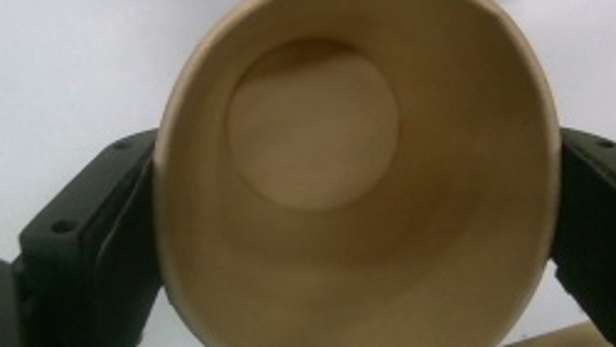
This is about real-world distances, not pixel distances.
distance from the point at [57, 33] to the point at [538, 321] is roughly 13.4 inches
A string stretched from the point at [13, 102] to the point at [77, 13] would measure 2.3 inches.
The distance between the lens and the point at [595, 129] is 12.9 inches.
The depth of the point at [575, 55] is 12.4 inches.
From the camera's viewpoint, the closer of the point at [141, 345] and the point at [57, 33] is the point at [57, 33].
